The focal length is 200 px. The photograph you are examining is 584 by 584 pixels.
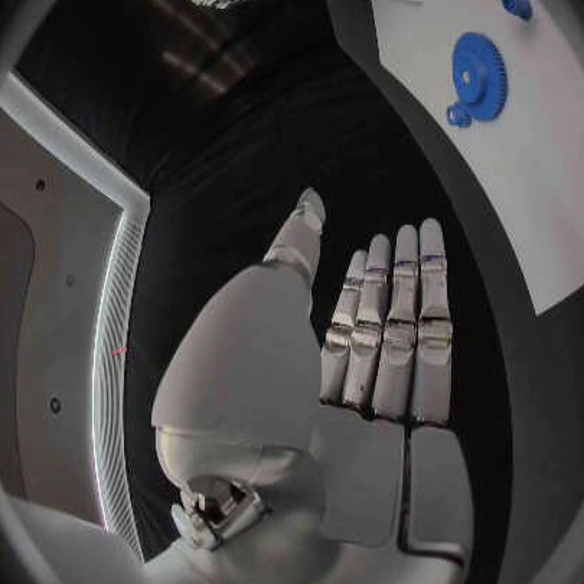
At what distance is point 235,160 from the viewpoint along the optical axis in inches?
42.03

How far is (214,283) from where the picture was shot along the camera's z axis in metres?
0.898

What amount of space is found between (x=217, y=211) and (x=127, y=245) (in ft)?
3.087

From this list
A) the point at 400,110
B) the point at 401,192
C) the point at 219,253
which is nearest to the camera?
the point at 400,110

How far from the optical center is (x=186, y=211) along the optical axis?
1157mm

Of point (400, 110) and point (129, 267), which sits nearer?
point (400, 110)

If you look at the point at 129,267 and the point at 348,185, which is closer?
the point at 348,185

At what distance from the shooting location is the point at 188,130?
110.5cm

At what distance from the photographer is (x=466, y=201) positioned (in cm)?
19.3

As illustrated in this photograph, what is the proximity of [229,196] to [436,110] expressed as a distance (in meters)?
1.020

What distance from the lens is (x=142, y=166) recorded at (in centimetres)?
124.0

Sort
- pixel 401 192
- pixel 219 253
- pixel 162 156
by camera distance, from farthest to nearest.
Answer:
pixel 162 156 > pixel 219 253 > pixel 401 192

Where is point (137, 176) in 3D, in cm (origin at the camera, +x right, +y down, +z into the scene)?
(-138.1, -81.5, 130.1)

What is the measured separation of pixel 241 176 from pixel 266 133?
275mm

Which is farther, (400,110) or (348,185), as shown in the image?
(348,185)

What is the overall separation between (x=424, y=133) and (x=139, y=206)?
6.463 feet

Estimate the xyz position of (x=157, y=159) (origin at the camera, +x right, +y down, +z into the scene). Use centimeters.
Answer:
(-110.2, -86.1, 123.1)

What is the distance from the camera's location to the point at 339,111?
33.22 inches

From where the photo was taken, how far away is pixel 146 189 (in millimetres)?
1437

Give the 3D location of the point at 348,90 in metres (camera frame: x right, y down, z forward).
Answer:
(0.318, -0.938, 0.860)

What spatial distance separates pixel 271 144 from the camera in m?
0.974

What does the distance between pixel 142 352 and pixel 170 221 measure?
0.753 m

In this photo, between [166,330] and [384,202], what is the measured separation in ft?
3.934
